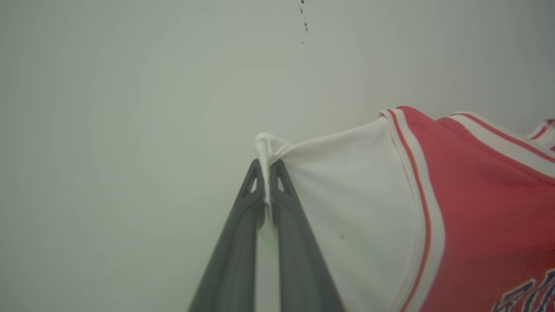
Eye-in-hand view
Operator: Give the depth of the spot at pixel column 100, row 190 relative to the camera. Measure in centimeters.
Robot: Roughly 25.0 centimeters.
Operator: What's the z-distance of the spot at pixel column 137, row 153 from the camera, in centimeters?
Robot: About 24.9 centimeters.
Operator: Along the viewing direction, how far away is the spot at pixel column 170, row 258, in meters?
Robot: Roughly 0.257 meters.
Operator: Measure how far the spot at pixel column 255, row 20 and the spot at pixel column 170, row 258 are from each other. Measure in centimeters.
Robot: roughly 30.5 centimeters
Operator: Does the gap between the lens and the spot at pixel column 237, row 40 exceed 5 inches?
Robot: yes
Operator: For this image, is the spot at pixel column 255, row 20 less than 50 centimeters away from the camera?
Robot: yes
